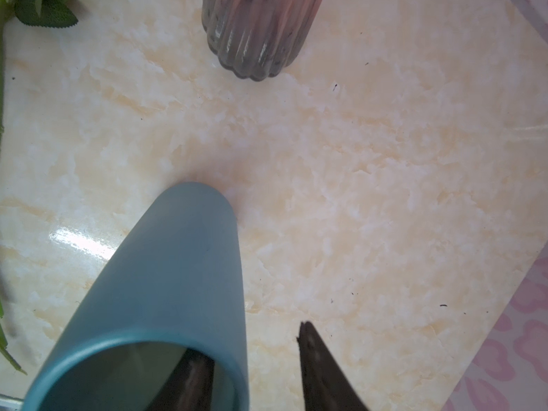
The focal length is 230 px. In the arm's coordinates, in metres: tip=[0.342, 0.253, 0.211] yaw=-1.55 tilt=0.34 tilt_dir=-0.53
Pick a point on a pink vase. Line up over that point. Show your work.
Pink vase: pixel (256, 25)
Spot straight below the gripper: (252, 333)
Offset right in the image ≈ 0.023 m
Offset up in the image ≈ 0.158 m
Image right, in the arm's axes = (cos(yaw), sin(yaw)) = (cos(-1.55), sin(-1.55)) = (0.021, -1.000)
Image up, in the arm's axes = (-sin(yaw), cos(yaw)) = (1.000, 0.021)
Move = offset right * image right + offset up * image up = 0.023 * (0.021, -1.000) + 0.158 * (1.000, 0.021) = (0.158, -0.020) m
New position = tip + move = (0.342, 0.253) + (0.158, -0.020) = (0.500, 0.233) m
Length of the move = sqrt(0.158^2 + (-0.020)^2) = 0.159 m
Lined up already (within 0.02 m)? 0.159 >= 0.02, so no
